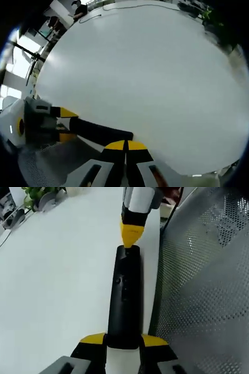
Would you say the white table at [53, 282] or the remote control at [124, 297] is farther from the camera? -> the white table
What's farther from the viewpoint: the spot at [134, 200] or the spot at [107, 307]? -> the spot at [107, 307]
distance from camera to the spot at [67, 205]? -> ~30.5 cm
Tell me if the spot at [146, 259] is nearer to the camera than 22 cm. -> yep
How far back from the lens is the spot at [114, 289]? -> ~12.1 cm
